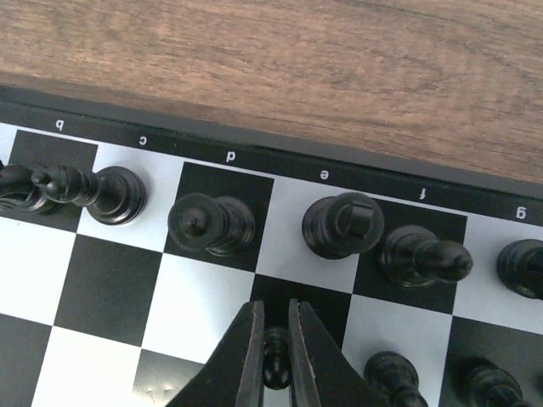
(1) At what distance from the camera does the spot at pixel (248, 119) appear?
Solution: Roughly 13.0cm.
(2) The spot at pixel (475, 197) and the spot at pixel (310, 180): distance?
Solution: Roughly 5.3cm.
(3) Estimate the camera's range to the spot at pixel (475, 197).
Solution: Roughly 10.6cm.
(4) What depth would a depth sensor at the camera report for the spot at pixel (511, 288)?
Solution: Roughly 10.0cm.
